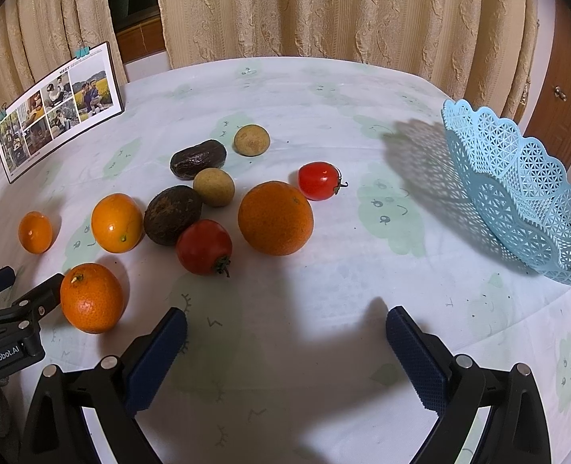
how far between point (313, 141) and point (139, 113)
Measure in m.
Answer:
roughly 0.275 meters
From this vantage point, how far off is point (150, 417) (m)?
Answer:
0.078 meters or so.
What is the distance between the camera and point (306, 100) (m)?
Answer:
Point (306, 100) sits about 0.271 meters away.
